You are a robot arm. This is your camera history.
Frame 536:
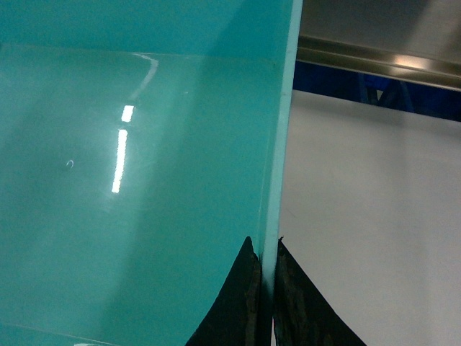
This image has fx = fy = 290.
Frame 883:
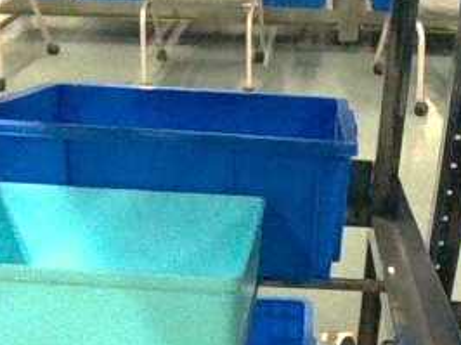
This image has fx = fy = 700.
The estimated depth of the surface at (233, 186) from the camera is 32.3 in.
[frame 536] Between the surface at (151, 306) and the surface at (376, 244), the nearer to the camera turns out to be the surface at (151, 306).
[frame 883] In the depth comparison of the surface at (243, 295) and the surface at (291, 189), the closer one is the surface at (243, 295).
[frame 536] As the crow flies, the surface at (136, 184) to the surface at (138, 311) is 3.3 in.
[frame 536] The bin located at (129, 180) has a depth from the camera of 8.1 in.
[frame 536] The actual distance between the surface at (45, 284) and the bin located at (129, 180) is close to 3.4 in.
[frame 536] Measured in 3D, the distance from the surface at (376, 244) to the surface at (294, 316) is 12.0 in.
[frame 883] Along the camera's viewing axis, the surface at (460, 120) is 39.2 in out.
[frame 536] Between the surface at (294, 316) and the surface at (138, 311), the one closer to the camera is the surface at (294, 316).
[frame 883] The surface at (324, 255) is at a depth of 32.6 in.
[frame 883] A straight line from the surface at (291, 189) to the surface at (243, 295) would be 8.8 in long.
